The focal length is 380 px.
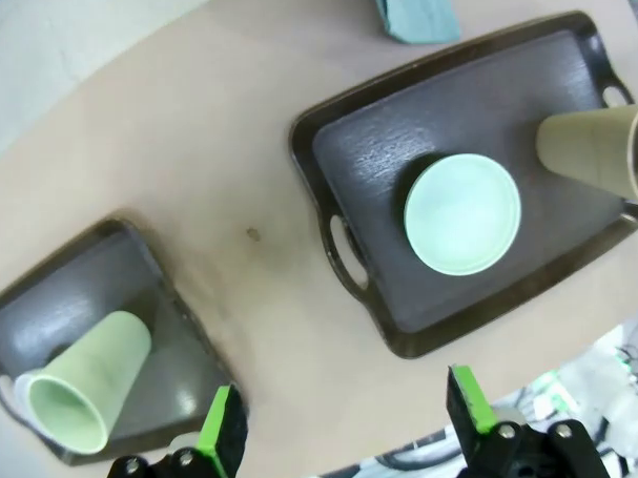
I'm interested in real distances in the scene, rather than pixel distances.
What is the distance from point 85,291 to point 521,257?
1.696 feet

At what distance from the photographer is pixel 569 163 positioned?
1.070 feet

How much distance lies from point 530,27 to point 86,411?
2.019 ft

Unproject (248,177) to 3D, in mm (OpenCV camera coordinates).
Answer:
(-70, -62, 371)

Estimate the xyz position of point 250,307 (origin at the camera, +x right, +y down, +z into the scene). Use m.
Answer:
(-0.075, 0.075, 0.409)

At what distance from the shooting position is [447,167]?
1.187 feet

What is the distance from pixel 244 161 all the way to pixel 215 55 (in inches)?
4.37

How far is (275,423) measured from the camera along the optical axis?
1.515ft

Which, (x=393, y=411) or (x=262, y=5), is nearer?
(x=262, y=5)

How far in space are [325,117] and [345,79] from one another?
45mm

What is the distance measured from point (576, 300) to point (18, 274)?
74.6 centimetres

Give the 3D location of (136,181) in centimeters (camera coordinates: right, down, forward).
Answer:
(-18.5, -5.9, 35.4)

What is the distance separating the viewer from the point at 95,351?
0.287 metres

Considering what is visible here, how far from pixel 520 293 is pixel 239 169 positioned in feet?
1.183

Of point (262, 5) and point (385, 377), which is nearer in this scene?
point (262, 5)

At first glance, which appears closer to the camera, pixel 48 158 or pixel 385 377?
pixel 48 158

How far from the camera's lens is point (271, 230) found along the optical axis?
1.275ft

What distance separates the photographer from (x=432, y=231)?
0.372 metres

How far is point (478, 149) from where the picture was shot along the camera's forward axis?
0.387m

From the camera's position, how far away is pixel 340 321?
0.429 meters

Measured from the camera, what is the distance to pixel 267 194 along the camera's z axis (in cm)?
37.8
